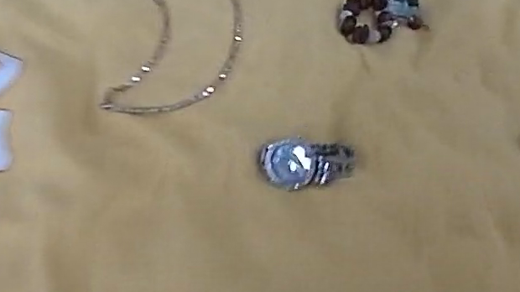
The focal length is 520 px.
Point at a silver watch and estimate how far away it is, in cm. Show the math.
Position in the image: (292, 161)
Edge pixels: (259, 164), (354, 164)
Span in pixels = 354 − 259 = 95 px
True span ≈ 4.5 cm
Depth = focal length × true span / span in pixels = 520 × 4.5 / 95 = 24.6 cm
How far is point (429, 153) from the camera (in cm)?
25.5
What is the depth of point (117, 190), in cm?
21.9
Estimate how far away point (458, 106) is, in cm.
27.7
